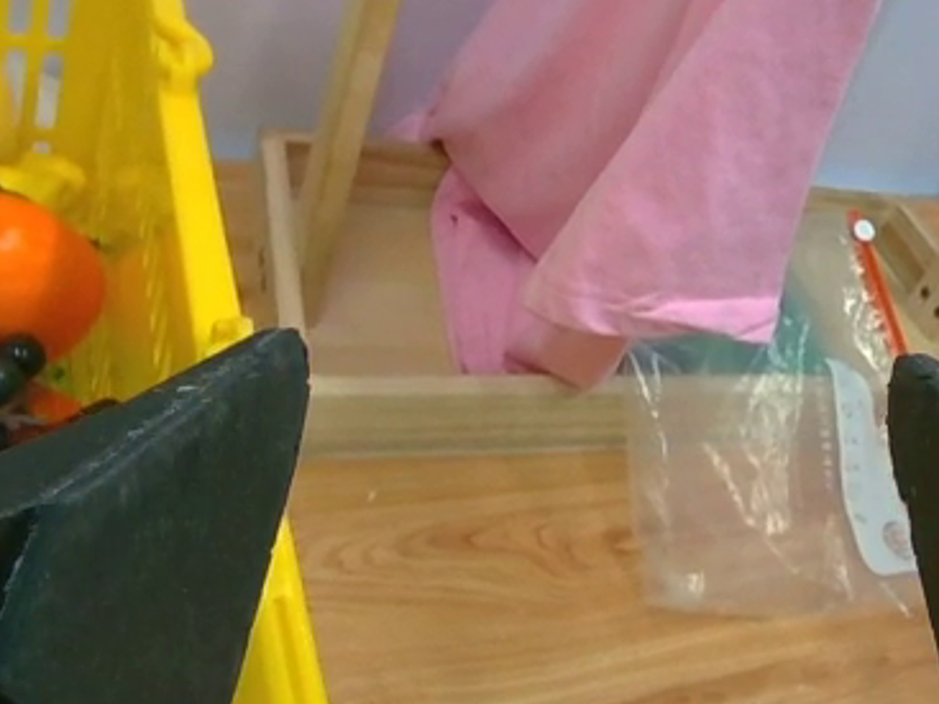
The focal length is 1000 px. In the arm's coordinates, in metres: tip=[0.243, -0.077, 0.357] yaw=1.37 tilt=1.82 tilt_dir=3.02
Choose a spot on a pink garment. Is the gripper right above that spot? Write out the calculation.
Pink garment: at (725, 52)
Going straight down, the gripper lands: below the image
Offset right in the image ≈ 0.058 m
Offset up in the image ≈ 0.223 m
Image right, in the arm's axes = (cos(yaw), sin(yaw)) = (cos(1.37), sin(1.37)) = (0.199, 0.980)
Image up, in the arm's axes = (-sin(yaw), cos(yaw)) = (-0.980, 0.199)
Move = offset right · image right + offset up · image up = 0.058 · (0.199, 0.980) + 0.223 · (-0.980, 0.199) = (-0.207, 0.101) m
Target = tip + move = (0.243, -0.077) + (-0.207, 0.101) = (0.036, 0.024) m
Length of the move = √((-0.207)² + 0.101²) = 0.230 m
Lined up (within 0.02 m)? 0.230 ≥ 0.02, so no
